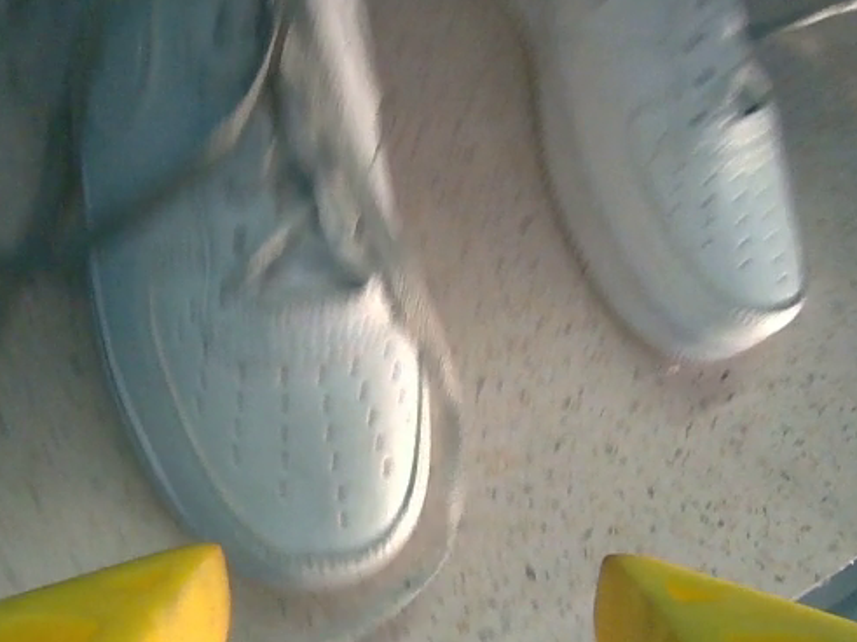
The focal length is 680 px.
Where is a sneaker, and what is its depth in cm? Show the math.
Pixel: (657, 109)
Edge pixels: (545, 149), (774, 104)
Span in the image = sqrt((774 - 545)^2 + (149 - 104)^2) = 233 px
Physical span: about 8.3 cm
Distance = focal length * physical span / span in the image = 680 * 8.3 / 233 = 24.2 cm
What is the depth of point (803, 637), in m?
0.069
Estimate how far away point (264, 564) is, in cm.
18.6
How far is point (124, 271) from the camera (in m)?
0.186
